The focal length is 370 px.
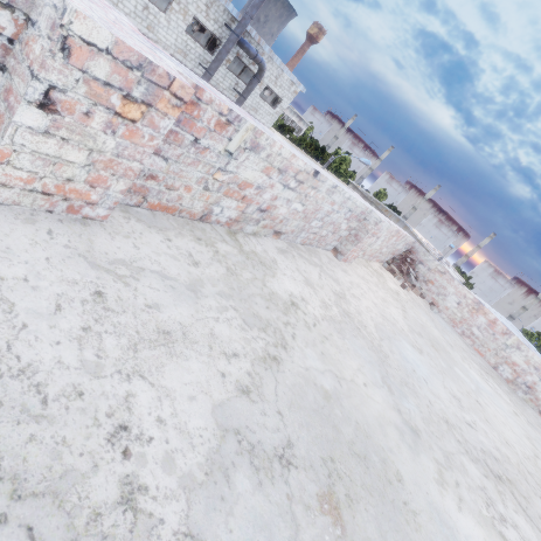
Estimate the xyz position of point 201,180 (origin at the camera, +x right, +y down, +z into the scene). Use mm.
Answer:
(-460, -594, 2438)

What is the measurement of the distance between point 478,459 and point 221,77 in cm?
2820

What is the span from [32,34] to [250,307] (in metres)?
1.69

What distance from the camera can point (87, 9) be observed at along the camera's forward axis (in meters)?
1.23

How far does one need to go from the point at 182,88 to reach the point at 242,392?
53.6 inches

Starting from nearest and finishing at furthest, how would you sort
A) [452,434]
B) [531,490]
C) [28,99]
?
[28,99] → [452,434] → [531,490]

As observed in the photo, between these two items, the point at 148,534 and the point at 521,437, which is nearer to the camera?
the point at 148,534

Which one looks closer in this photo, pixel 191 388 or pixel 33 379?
pixel 33 379

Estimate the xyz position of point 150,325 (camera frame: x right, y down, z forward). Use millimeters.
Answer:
(-518, 235, 1568)

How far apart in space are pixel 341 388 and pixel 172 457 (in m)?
1.48

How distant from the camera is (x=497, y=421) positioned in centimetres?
492

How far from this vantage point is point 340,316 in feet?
11.6

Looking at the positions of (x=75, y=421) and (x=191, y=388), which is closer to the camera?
(x=75, y=421)

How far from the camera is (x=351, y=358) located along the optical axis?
2.95 m

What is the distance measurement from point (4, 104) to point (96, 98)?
313mm

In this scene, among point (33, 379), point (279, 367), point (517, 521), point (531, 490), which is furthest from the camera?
point (531, 490)

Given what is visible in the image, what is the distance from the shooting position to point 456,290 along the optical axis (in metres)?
8.73

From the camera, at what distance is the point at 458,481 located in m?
2.68

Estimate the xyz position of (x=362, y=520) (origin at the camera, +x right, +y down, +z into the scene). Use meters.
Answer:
(0.39, 1.08, 1.65)

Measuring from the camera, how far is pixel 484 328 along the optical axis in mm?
8457

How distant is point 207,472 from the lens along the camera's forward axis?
1249mm

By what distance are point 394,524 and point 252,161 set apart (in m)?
2.24

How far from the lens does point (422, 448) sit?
2665mm
